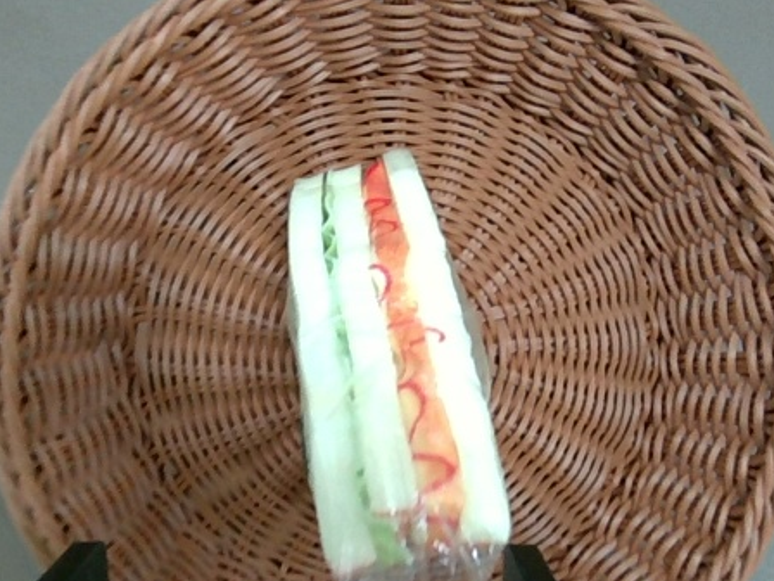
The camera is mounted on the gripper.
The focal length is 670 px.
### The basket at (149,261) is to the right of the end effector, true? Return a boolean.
false

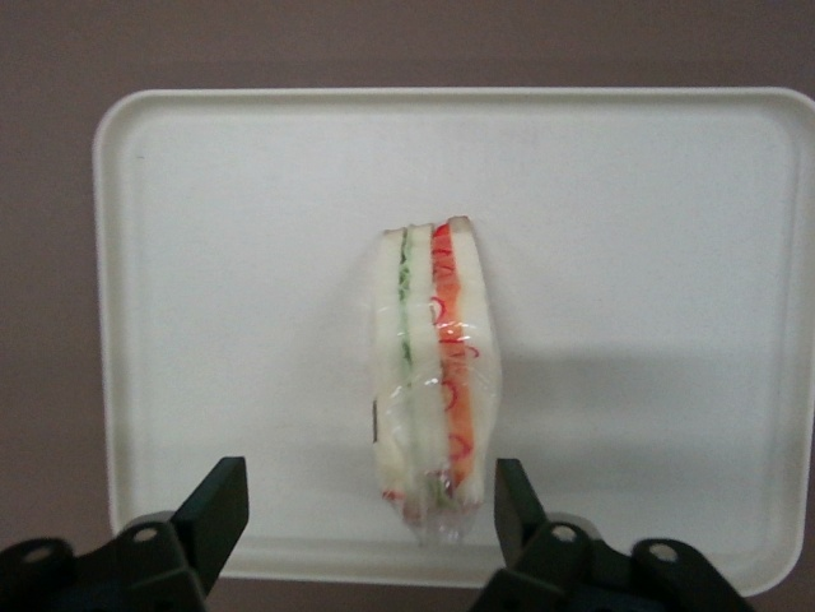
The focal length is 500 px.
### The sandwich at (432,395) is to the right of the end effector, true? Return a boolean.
true

